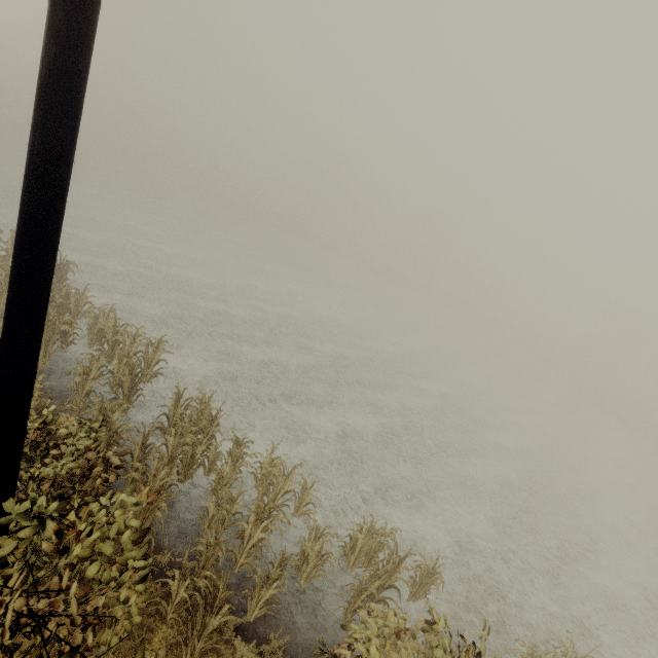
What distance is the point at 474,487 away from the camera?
512 inches

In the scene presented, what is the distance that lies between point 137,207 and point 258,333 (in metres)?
28.2

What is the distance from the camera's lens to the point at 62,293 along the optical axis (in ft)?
38.2

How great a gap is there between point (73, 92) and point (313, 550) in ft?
26.3

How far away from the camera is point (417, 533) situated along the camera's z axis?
9820 millimetres

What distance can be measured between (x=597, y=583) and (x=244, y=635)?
39.2ft

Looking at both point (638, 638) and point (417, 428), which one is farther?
point (417, 428)

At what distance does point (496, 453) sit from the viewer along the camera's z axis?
1630 cm

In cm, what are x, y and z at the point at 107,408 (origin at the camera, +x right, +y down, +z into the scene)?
(-482, 173, 715)

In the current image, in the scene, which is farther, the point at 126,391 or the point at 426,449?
the point at 426,449

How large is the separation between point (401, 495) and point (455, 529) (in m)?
1.92

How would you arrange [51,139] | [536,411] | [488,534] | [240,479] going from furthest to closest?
1. [536,411]
2. [488,534]
3. [240,479]
4. [51,139]

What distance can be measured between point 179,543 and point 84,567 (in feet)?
6.20

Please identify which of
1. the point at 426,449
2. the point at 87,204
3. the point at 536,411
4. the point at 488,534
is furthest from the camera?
the point at 87,204

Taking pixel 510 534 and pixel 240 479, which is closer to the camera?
pixel 240 479

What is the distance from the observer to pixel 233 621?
5773 mm
